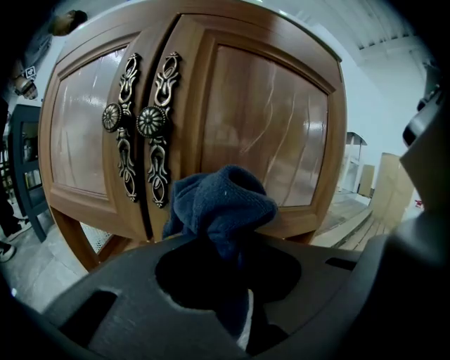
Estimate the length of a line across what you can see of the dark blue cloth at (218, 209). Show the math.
Physical size ≈ 6.3 cm
Opposite edges: (206, 238), (239, 166)
Size in pixels = √((239 - 206)² + (238 - 166)²) = 79 px
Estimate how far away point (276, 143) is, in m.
0.11
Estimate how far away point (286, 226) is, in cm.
13.6
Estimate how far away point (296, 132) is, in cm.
10.6
